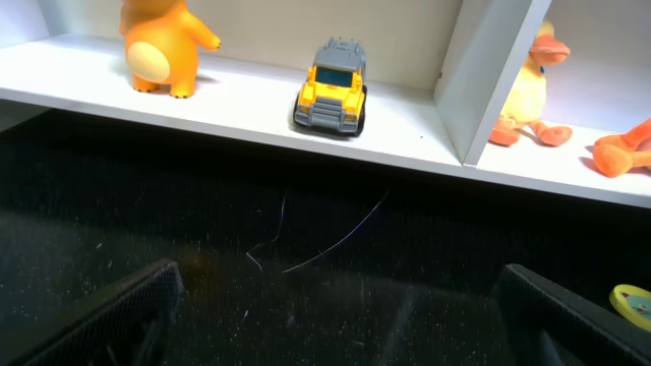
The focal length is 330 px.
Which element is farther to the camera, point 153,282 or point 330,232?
point 330,232

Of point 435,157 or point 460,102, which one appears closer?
point 435,157

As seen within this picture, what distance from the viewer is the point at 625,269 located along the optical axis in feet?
1.142

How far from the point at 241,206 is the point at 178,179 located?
0.293 feet

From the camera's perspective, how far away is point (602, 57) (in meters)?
0.364

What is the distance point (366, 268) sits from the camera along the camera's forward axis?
30.4 centimetres

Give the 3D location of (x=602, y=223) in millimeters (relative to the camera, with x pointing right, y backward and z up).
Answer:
(361, -414, -50)

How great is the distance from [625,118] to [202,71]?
1.696 feet

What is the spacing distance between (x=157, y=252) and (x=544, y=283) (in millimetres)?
291

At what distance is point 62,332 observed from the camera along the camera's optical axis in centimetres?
6.2

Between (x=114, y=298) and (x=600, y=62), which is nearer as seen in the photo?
(x=114, y=298)

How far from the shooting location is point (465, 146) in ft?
0.967

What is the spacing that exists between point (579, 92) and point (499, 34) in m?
0.197

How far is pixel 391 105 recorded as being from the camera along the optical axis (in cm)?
38.7

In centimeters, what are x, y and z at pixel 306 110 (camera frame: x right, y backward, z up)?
(-1.0, -28.7, 6.4)

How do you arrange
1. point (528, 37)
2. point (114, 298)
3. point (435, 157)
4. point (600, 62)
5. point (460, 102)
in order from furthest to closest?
point (600, 62) > point (460, 102) > point (435, 157) > point (528, 37) > point (114, 298)

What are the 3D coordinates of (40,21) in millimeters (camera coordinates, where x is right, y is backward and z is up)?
(-366, -431, 214)

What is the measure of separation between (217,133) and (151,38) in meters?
0.101

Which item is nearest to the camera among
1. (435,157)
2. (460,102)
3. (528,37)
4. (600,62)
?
(528,37)

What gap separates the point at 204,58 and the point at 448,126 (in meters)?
0.324

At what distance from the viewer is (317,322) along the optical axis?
25.3 centimetres

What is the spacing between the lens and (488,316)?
277 mm

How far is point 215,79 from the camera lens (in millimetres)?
386
